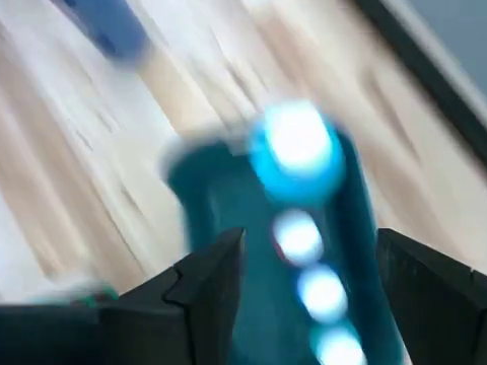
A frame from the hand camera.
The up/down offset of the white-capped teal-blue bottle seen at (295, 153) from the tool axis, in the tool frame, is 1.5cm up.
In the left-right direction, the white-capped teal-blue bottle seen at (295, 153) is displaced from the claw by 0.4cm to the left.
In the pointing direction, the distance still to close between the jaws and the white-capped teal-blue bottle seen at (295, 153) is 5.2cm.
